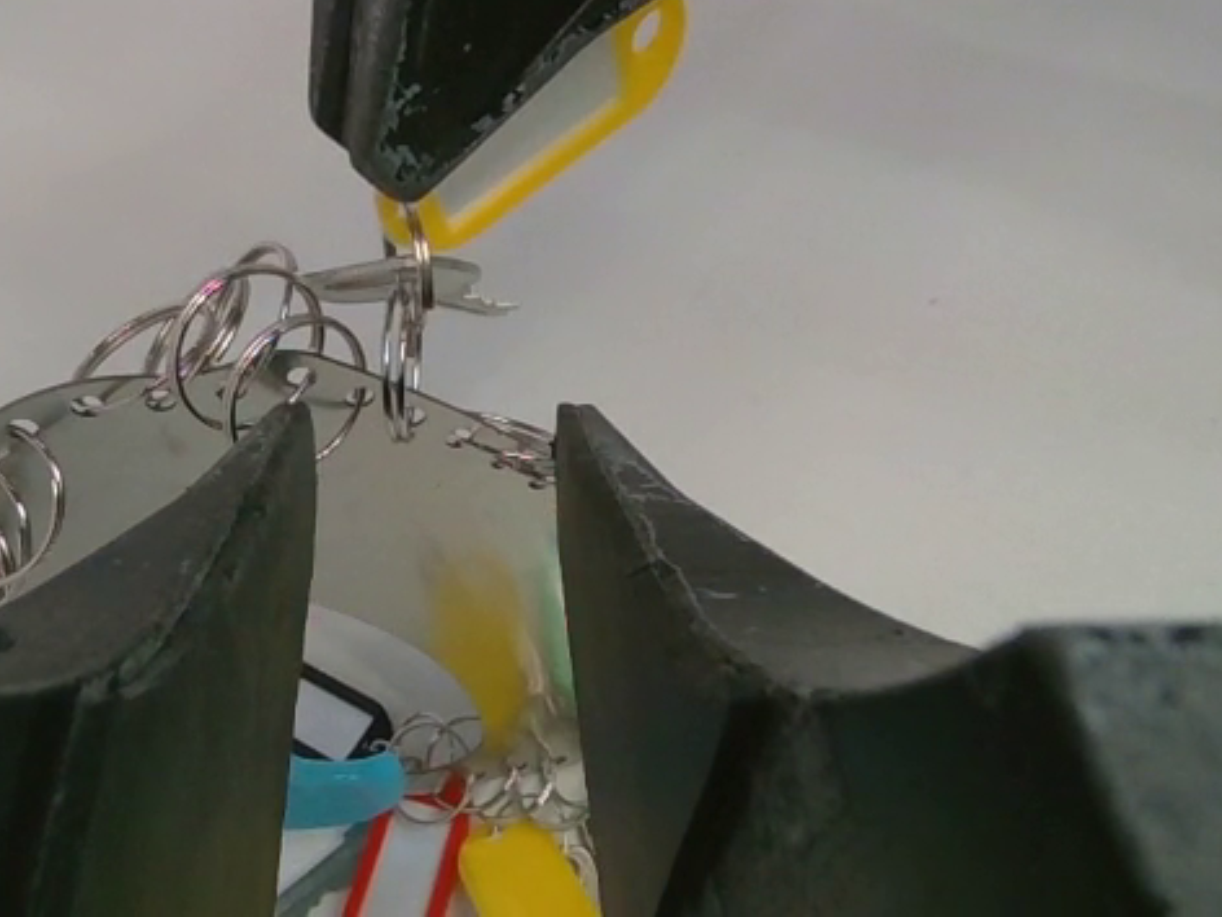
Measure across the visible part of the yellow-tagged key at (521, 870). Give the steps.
Real span ≈ 2.5 cm
Edges: (459, 870), (573, 870)
Span in pixels = 573 − 459 = 114 px
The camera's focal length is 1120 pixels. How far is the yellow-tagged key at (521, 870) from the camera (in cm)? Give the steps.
Depth = focal length × real span ÷ span in pixels = 1120 × 2.5 ÷ 114 = 24.6 cm
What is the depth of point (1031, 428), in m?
0.30
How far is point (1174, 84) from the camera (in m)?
0.39
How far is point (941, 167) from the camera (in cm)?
38.5
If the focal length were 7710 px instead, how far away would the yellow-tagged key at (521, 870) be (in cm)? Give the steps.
Depth = focal length × real span ÷ span in pixels = 7710 × 2.5 ÷ 114 = 169.1 cm
